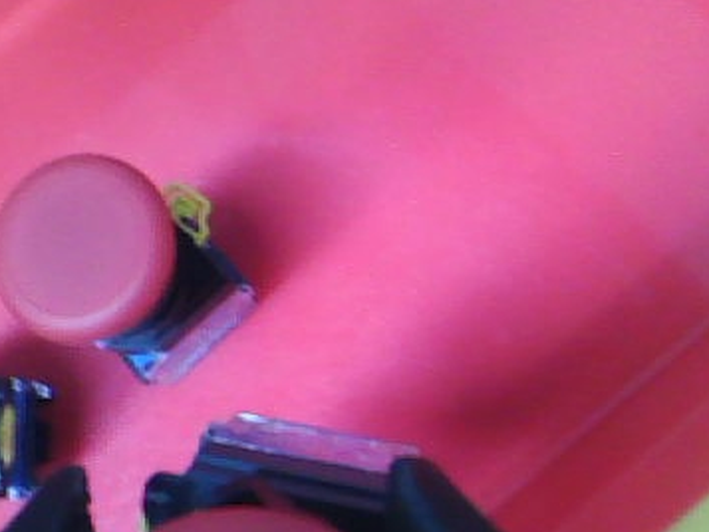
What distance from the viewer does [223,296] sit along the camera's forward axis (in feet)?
0.770

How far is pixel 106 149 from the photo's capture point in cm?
27.5

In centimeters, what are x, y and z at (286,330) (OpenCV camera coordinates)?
(-1.8, 1.7, 25.8)

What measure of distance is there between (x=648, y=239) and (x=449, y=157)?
0.174ft

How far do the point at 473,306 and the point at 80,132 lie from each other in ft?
0.401

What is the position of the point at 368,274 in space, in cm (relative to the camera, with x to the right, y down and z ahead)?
(0.4, 0.2, 25.9)

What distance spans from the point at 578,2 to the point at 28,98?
157 millimetres

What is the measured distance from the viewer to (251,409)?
0.832 feet

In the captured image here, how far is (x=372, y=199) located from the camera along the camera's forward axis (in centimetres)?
26.4

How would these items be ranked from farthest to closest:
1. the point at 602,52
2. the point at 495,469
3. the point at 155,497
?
1. the point at 602,52
2. the point at 495,469
3. the point at 155,497

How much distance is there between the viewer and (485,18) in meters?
0.273

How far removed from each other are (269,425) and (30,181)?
0.316 feet

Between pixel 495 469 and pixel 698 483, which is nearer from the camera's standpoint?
pixel 698 483

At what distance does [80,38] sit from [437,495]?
0.726ft

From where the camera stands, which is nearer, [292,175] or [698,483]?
[698,483]

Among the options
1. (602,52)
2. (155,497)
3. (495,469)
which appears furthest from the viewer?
(602,52)

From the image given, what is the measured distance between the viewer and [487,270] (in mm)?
256

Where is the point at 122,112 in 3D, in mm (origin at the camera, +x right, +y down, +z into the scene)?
(-67, -45, 277)

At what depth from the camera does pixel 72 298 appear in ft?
0.610

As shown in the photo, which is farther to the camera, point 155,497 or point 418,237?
point 418,237

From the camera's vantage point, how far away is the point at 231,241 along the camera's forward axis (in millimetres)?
265

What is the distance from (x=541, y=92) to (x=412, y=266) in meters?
0.058

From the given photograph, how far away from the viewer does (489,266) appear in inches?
10.10
